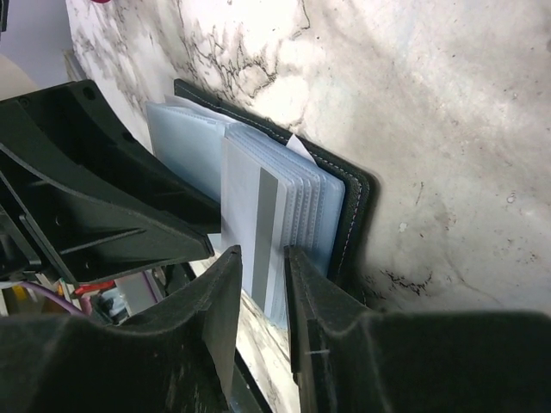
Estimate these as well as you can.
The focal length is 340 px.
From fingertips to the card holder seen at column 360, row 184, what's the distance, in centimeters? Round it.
about 5 cm
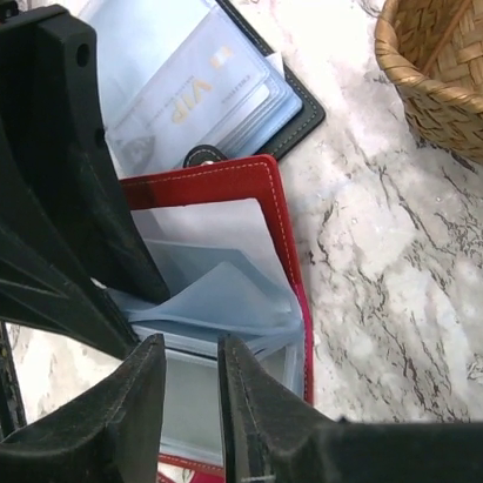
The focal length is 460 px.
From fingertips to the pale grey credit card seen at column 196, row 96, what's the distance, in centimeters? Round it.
about 15 cm
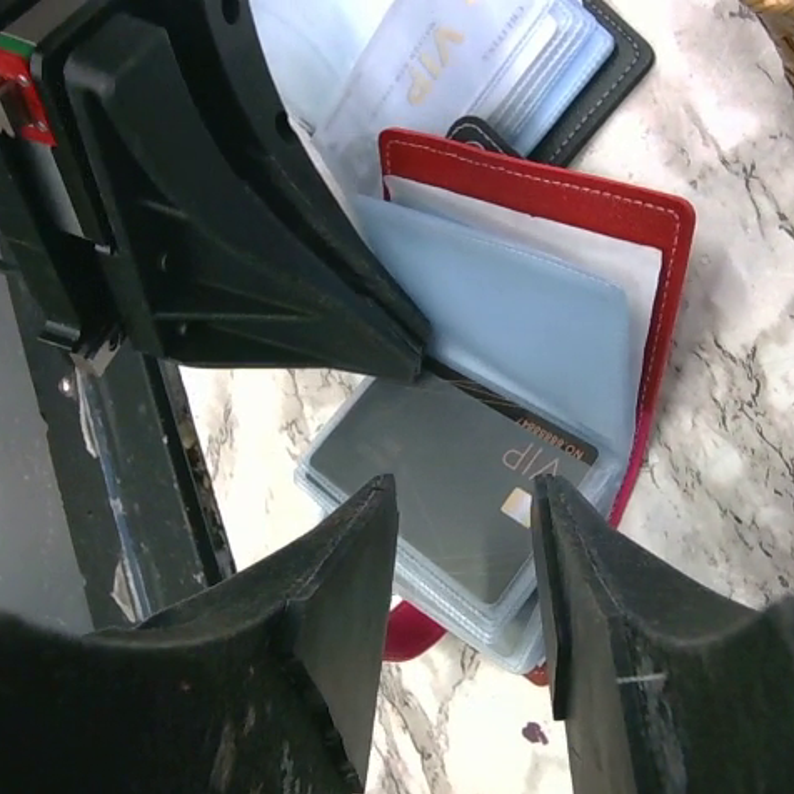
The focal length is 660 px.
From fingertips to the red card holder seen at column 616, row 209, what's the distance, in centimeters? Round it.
about 8 cm
